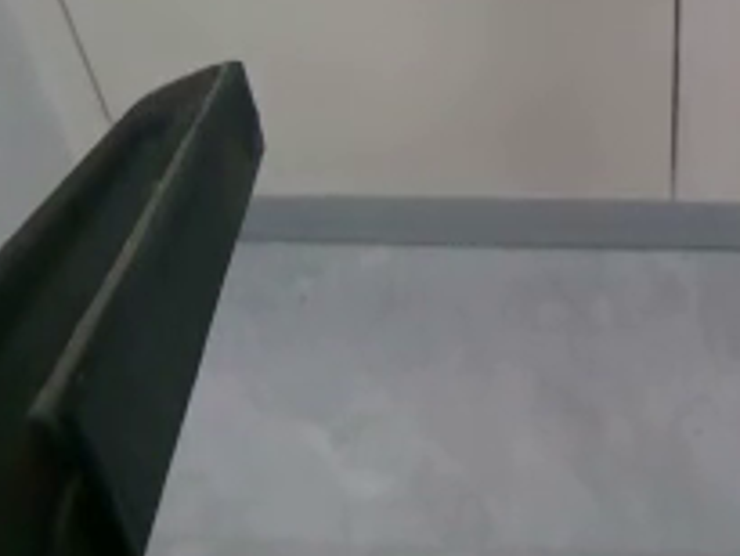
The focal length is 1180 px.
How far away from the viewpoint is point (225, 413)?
38.56 inches

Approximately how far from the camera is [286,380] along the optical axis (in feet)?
3.243

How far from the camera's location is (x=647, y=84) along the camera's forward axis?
2.593ft

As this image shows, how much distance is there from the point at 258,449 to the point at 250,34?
32.6cm

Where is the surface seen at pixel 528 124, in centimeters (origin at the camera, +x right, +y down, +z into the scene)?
(11.6, -11.1, 84.2)

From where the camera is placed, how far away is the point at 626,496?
87.2 centimetres

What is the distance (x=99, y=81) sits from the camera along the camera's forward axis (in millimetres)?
884

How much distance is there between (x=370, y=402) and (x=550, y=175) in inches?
9.23

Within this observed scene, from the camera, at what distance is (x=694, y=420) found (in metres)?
0.897

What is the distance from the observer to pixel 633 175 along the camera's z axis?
33.95 inches

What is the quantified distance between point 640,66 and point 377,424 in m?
0.354

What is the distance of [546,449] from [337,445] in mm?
162

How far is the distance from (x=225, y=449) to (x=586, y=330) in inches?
11.71

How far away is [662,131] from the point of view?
822 millimetres

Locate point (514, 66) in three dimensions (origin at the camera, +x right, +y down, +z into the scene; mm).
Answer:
(101, -146, 801)

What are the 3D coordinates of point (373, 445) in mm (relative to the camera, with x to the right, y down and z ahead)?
(8, 127, 939)

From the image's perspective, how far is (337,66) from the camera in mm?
832
